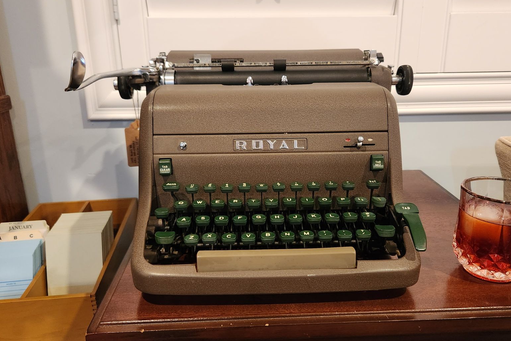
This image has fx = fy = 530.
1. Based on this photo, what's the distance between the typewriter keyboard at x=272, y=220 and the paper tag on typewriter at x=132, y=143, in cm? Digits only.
34.7
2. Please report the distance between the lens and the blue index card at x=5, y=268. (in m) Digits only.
0.750
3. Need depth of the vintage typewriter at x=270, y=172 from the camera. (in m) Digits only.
0.597
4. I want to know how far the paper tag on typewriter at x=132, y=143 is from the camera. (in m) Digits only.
0.803
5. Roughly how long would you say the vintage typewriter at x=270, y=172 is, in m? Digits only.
0.414
